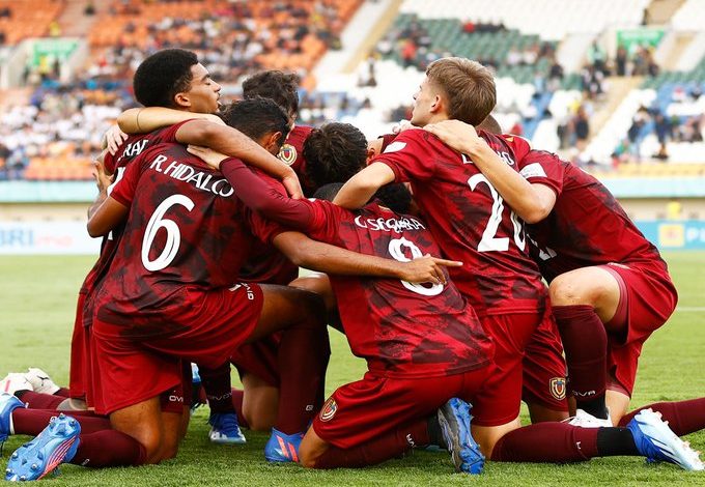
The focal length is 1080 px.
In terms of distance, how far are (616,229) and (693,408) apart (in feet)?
3.04

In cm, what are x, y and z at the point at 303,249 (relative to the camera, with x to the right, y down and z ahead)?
(-20, 2, 428)

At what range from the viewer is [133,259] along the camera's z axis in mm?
4484

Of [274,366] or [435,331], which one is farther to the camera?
[274,366]

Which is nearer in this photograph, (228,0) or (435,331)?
(435,331)

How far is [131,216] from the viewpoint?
4.55 metres

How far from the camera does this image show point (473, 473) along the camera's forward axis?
4113 mm

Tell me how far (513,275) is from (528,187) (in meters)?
0.37

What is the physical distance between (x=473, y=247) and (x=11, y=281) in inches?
513

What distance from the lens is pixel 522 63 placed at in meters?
30.5

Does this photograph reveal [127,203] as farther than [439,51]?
No

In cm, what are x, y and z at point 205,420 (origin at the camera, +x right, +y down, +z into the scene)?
(-81, 97, 593)

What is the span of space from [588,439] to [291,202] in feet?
4.82

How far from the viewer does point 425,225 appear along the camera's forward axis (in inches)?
182

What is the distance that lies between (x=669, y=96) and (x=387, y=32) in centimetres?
940

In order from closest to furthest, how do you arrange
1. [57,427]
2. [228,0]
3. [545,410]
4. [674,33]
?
[57,427]
[545,410]
[674,33]
[228,0]

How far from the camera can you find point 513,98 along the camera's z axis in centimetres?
2884

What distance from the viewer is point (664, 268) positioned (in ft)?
16.4

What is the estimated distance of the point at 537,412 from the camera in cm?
486

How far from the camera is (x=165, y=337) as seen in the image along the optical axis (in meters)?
4.42

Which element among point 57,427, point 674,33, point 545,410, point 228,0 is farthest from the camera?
point 228,0

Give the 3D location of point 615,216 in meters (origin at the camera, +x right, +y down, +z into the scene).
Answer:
(1.21, -0.13, 4.95)

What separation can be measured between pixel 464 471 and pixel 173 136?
1890mm
